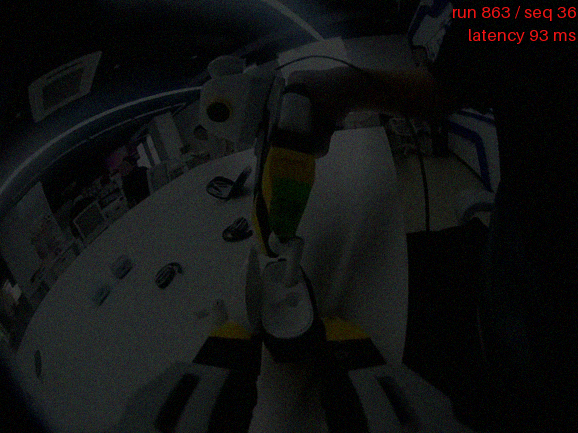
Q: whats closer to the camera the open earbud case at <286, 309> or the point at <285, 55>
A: the open earbud case at <286, 309>
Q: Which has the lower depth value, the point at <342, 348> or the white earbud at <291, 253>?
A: the point at <342, 348>
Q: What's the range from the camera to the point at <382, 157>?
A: 36 centimeters
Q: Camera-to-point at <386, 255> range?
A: 15 centimeters
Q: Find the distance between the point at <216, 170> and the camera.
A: 75 centimeters
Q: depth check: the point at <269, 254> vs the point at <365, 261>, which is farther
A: the point at <365, 261>
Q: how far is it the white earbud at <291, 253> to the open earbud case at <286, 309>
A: 3 centimeters
